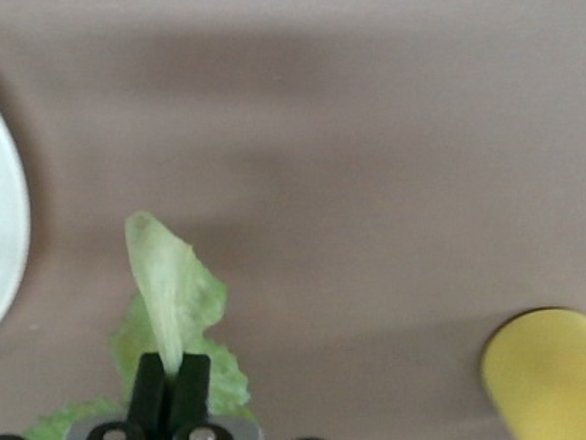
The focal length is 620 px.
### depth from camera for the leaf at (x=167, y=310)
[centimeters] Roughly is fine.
Roughly 16 centimeters from the viewpoint.

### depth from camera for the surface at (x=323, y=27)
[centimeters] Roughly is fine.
Roughly 27 centimeters from the viewpoint.

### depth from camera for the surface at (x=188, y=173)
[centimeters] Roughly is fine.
Roughly 29 centimeters from the viewpoint.

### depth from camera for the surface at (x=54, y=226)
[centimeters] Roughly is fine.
Roughly 29 centimeters from the viewpoint.

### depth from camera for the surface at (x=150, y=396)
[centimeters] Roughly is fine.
Roughly 14 centimeters from the viewpoint.

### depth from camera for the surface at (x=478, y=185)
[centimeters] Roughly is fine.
Roughly 30 centimeters from the viewpoint.

